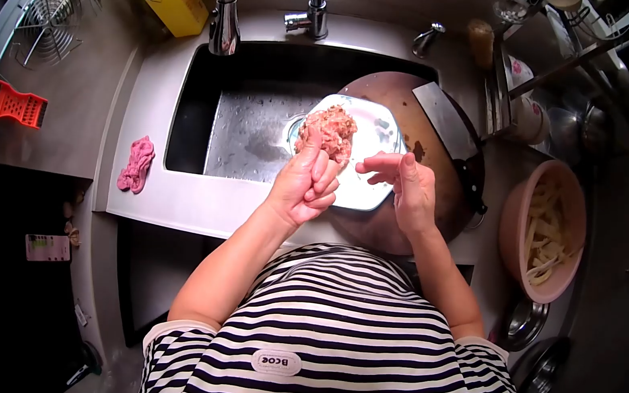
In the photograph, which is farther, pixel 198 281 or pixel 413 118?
pixel 413 118

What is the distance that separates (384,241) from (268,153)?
17.16 inches

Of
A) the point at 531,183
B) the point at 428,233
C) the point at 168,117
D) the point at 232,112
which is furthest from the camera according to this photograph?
the point at 232,112

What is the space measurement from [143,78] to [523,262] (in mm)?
1005

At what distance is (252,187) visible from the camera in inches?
19.54

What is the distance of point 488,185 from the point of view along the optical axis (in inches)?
19.10

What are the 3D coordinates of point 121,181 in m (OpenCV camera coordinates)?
(-0.467, -0.039, 0.465)

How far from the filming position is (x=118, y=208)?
484 millimetres

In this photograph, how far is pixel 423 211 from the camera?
0.259 metres

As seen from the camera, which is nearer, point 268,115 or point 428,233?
point 428,233

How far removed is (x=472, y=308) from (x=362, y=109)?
1.273 feet

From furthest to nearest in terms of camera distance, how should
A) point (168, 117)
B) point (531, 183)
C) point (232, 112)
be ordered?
1. point (232, 112)
2. point (168, 117)
3. point (531, 183)

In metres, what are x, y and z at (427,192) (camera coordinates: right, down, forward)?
(0.127, -0.005, 0.259)

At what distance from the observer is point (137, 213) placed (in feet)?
1.602

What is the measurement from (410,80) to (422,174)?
0.313m

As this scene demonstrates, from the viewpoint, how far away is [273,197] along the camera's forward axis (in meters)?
0.300

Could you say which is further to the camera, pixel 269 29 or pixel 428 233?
pixel 269 29

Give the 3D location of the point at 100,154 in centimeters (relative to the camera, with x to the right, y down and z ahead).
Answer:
(-53.5, -10.9, 44.0)

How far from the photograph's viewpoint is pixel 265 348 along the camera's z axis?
0.177 m

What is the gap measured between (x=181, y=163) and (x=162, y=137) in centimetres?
20.6

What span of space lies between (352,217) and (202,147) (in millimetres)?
518

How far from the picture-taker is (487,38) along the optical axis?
351 millimetres

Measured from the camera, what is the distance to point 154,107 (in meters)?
0.496
